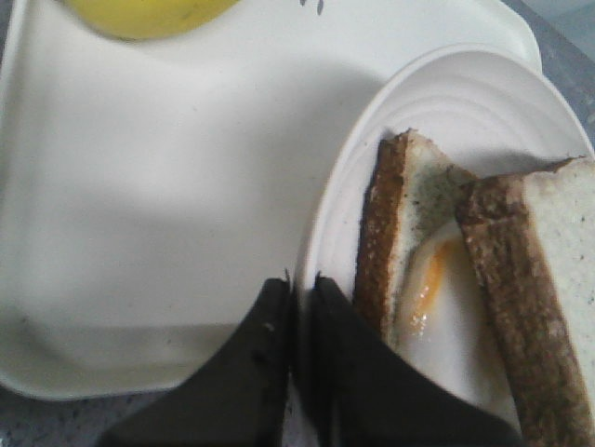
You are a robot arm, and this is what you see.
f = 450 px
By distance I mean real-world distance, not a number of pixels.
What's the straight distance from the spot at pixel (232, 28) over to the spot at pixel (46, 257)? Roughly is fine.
about 134 mm
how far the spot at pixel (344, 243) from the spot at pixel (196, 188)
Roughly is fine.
about 74 mm
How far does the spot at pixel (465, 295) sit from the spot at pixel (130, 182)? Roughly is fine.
about 136 mm
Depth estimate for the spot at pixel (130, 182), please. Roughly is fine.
about 180 mm
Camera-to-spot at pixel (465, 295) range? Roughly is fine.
about 173 mm
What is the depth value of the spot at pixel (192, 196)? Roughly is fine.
about 197 mm
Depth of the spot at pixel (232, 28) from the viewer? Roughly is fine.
about 223 mm
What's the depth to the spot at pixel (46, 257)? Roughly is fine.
about 158 mm
